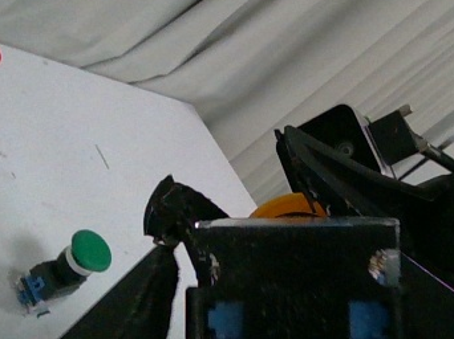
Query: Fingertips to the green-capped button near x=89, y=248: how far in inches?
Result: About 14.4 inches.
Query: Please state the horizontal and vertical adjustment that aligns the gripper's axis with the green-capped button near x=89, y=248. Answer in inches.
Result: Left: 6.1 inches, down: 8.7 inches.
